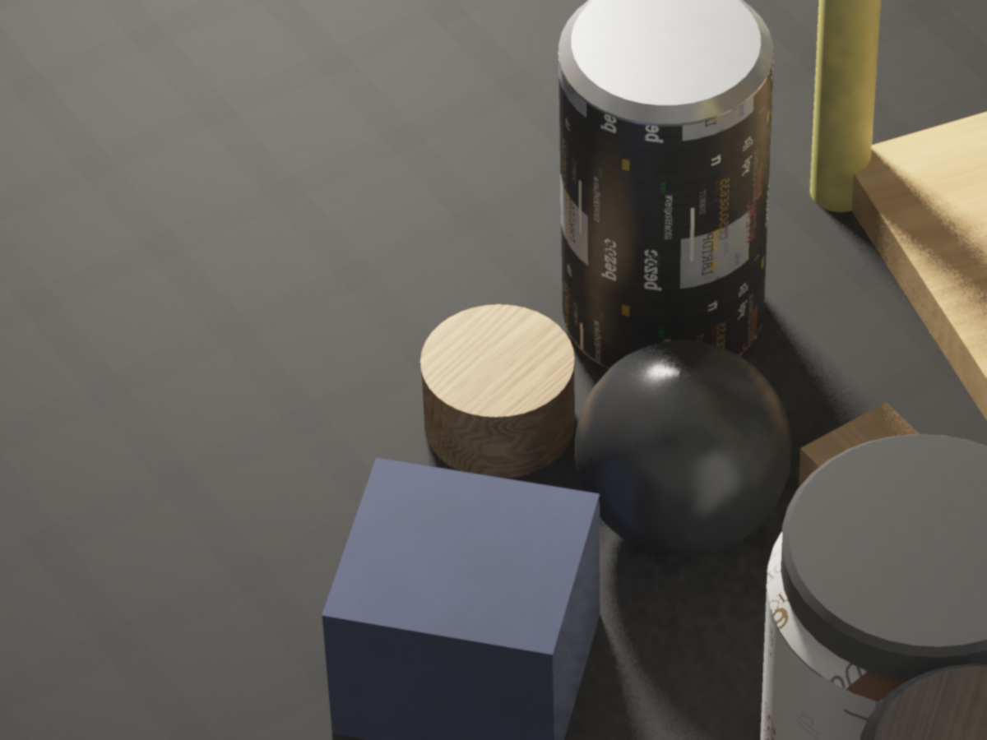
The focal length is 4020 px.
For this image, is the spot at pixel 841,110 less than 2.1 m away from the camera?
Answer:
Yes
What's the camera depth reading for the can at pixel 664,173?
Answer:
Approximately 1.23 m
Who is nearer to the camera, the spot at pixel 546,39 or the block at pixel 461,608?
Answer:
The block at pixel 461,608
